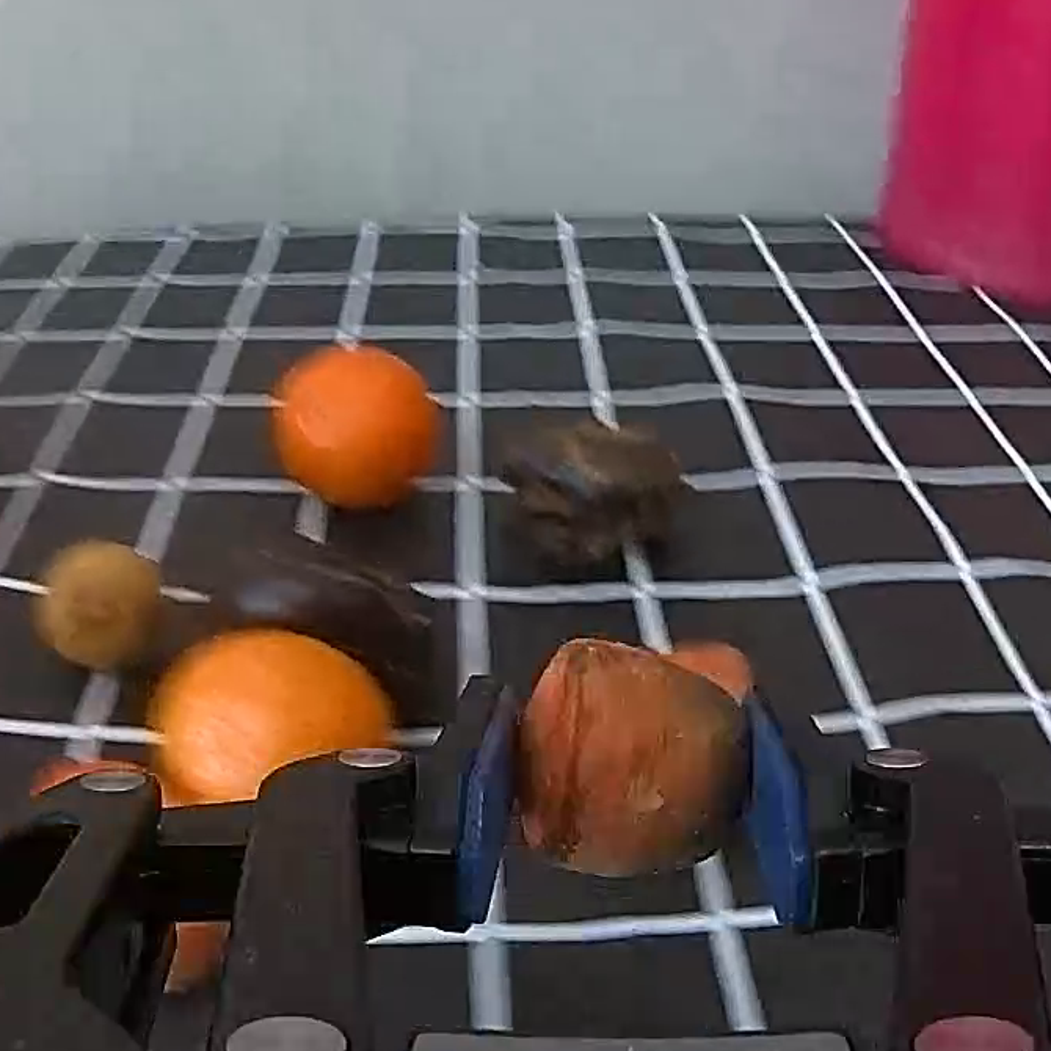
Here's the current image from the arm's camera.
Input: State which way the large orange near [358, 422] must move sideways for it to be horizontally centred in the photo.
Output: right
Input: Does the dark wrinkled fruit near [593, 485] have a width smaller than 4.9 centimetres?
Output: yes
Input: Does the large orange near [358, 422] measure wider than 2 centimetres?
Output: yes
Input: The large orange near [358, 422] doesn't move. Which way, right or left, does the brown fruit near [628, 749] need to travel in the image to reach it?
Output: left
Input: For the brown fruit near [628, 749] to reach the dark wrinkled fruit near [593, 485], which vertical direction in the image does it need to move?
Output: up
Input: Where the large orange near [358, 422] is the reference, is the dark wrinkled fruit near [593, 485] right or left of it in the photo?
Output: right
